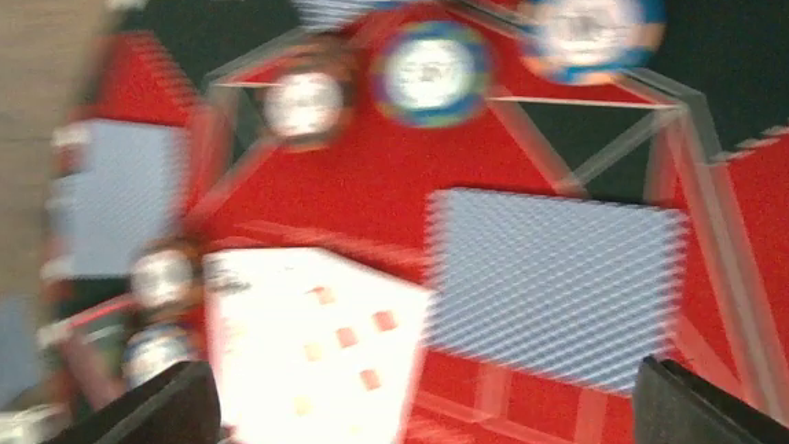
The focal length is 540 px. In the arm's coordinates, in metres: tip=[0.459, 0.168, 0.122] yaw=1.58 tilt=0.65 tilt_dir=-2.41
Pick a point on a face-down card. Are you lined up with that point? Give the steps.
Face-down card: pixel (556, 282)
Spot straight below the gripper: (558, 307)
Gap right in the image: about -0.001 m
Gap up in the image: about 0.009 m
Image right, in the arm's axes = (cos(yaw), sin(yaw)) = (cos(1.58), sin(1.58)) = (-0.009, 1.000)
Image up, in the arm's axes = (-sin(yaw), cos(yaw)) = (-1.000, -0.009)
Move = gap right * image right + gap up * image up = -0.001 * (-0.009, 1.000) + 0.009 * (-1.000, -0.009) = (-0.009, -0.001) m
Goal = tip + move = (0.459, 0.168) + (-0.009, -0.001) = (0.450, 0.167) m
Distance to move = sqrt((-0.009)^2 + (-0.001)^2) = 0.009 m
Lined up (within 0.02 m)? 0.009 < 0.02, so yes
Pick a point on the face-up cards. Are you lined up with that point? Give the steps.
Face-up cards: pixel (315, 371)
Spot straight below the gripper: (558, 307)
Gap right in the image: about -0.107 m
Gap up in the image: about -0.037 m
Image right, in the arm's axes = (cos(yaw), sin(yaw)) = (cos(1.58), sin(1.58)) = (-0.009, 1.000)
Image up, in the arm's axes = (-sin(yaw), cos(yaw)) = (-1.000, -0.009)
Move = gap right * image right + gap up * image up = -0.107 * (-0.009, 1.000) + (-0.037) * (-1.000, -0.009) = (0.038, -0.107) m
Goal = tip + move = (0.459, 0.168) + (0.038, -0.107) = (0.497, 0.061) m
Distance to move = sqrt(0.038^2 + (-0.107)^2) = 0.114 m
Lined up (within 0.02 m)? 0.114 >= 0.02, so no
